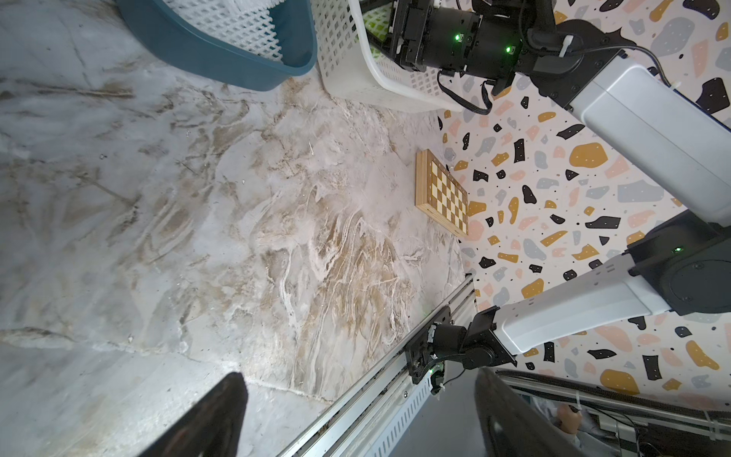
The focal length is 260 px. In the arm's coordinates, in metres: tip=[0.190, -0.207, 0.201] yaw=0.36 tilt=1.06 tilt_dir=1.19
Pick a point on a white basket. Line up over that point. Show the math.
White basket: pixel (359, 78)
Going straight down, the gripper lands at: (186, 338)
Offset right in the image: about 0.120 m
Offset up in the image: about 0.275 m
Image right, in the arm's axes = (cos(yaw), sin(yaw)) = (cos(0.36), sin(0.36)) = (0.936, 0.352)
Image up, in the arm's axes = (-sin(yaw), cos(yaw)) = (-0.352, 0.936)
Move = offset right * image right + offset up * image up = 0.120 * (0.936, 0.352) + 0.275 * (-0.352, 0.936) = (0.016, 0.300) m
Target = tip + move = (0.190, -0.207) + (0.016, 0.300) = (0.206, 0.093) m
Length of the move = sqrt(0.016^2 + 0.300^2) = 0.300 m
Lined up already (within 0.02 m)? 0.300 >= 0.02, so no
